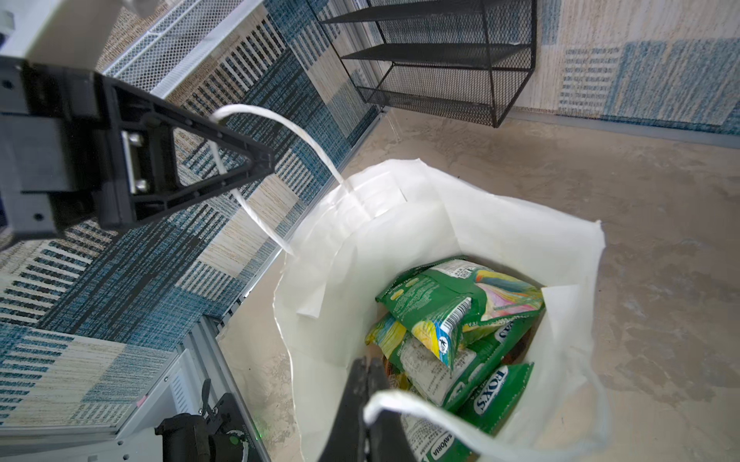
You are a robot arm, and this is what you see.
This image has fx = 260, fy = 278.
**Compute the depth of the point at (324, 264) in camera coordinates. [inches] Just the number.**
9.6

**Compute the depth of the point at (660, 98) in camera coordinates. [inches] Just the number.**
14.9

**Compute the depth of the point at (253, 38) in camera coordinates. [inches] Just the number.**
20.2

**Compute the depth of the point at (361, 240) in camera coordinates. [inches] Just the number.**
10.2

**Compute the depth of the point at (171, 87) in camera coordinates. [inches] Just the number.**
15.4

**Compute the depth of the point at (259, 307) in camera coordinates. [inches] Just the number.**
22.7

